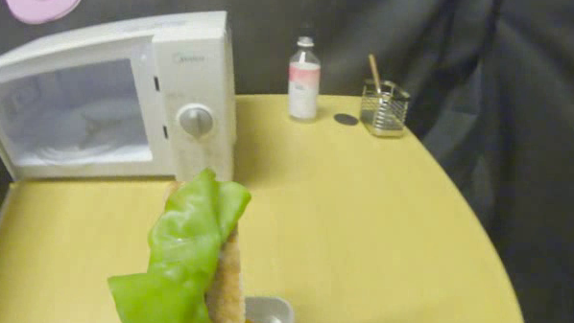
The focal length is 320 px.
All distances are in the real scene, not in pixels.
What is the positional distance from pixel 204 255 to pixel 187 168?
1.018ft

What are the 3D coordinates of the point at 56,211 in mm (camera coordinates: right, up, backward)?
(-338, -79, -355)

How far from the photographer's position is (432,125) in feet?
2.85

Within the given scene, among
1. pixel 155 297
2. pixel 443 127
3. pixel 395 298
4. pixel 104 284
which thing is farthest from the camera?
pixel 443 127

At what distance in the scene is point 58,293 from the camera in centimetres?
24.9

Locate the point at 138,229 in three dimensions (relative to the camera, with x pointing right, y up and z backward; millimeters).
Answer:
(-190, -100, -355)

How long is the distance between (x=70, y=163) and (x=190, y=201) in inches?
15.67

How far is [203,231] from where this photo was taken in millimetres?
113

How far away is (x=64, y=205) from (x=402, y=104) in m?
0.65

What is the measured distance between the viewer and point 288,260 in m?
0.35

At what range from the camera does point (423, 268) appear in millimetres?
360

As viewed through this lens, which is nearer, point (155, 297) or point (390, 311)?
point (155, 297)

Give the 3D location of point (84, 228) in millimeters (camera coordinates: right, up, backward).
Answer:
(-270, -101, -340)

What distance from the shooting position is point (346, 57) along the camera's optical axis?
2.347 feet

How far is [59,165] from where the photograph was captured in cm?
38.9

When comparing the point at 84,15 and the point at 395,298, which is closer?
the point at 395,298

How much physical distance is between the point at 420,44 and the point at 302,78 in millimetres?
389

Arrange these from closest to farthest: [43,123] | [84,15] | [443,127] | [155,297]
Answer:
[155,297], [43,123], [84,15], [443,127]

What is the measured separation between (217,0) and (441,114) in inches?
27.34

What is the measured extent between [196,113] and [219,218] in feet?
0.82

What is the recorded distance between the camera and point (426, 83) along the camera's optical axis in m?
0.78

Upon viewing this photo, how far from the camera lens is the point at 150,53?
0.32 meters

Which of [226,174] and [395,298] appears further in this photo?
[226,174]
